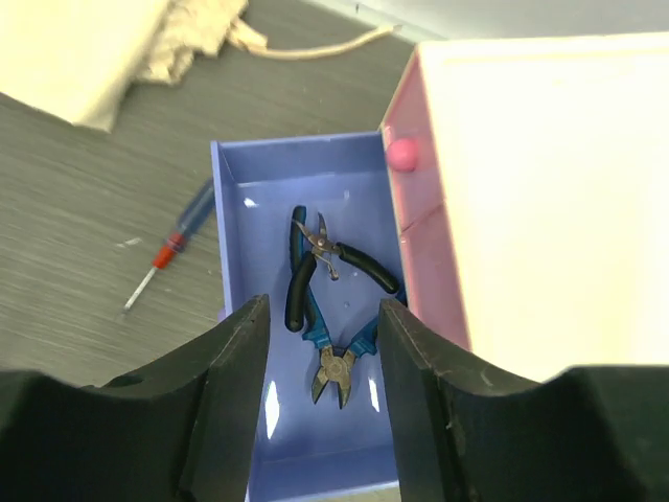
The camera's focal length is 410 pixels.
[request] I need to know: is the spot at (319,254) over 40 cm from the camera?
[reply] Nope.
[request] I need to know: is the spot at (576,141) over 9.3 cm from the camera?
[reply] Yep.
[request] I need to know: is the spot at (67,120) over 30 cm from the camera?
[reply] Yep.
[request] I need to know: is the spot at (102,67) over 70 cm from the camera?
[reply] Nope.
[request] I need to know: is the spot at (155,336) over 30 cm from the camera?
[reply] Yep.
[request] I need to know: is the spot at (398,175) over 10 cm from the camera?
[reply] Yep.
